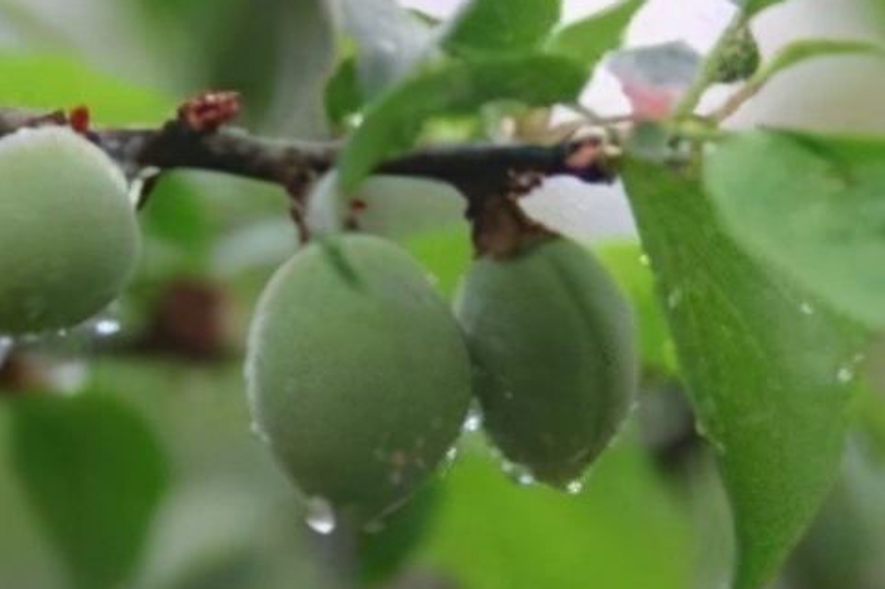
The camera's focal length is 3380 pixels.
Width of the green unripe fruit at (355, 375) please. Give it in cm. Roughly 2.0 cm.
